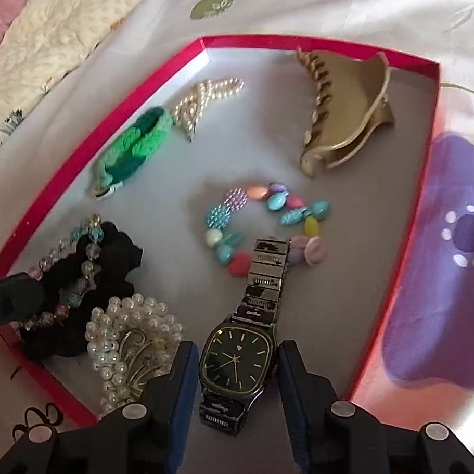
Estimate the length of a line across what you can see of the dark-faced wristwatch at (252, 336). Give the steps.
True size ≈ 2.6 cm
Edge pixels: (214, 329), (276, 341)
Size in pixels = sqrt((276 - 214)^2 + (341 - 329)^2) = 63 px
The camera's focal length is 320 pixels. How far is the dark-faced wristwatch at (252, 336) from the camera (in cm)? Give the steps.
Distance from the camera = focal length * true size / size in pixels = 320 * 2.6 / 63 = 13.2 cm
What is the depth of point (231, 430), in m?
0.115
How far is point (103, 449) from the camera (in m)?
0.062
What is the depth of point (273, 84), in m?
0.217
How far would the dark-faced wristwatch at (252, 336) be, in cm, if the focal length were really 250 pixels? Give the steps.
Distance from the camera = focal length * true size / size in pixels = 250 * 2.6 / 63 = 10.3 cm
